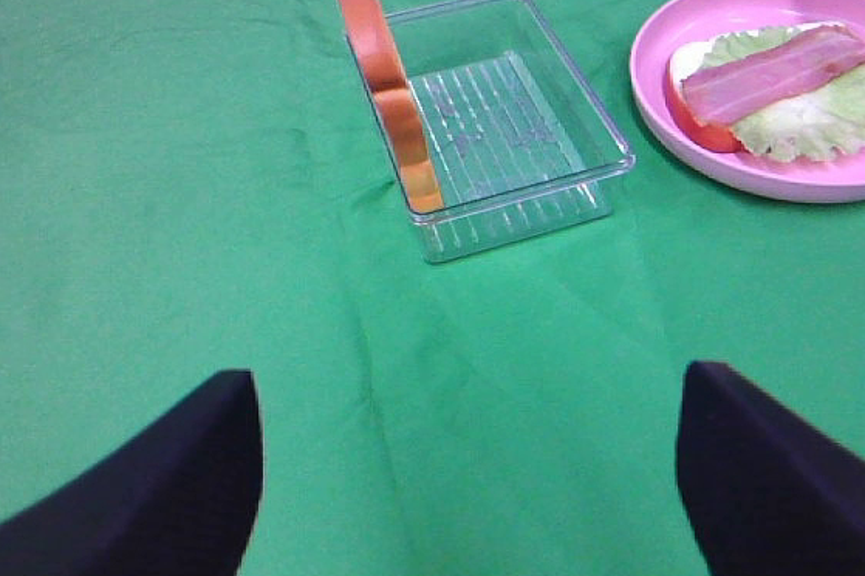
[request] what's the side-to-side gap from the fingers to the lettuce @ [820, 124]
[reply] right by 223 mm
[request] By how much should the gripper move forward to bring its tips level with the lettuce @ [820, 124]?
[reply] about 357 mm
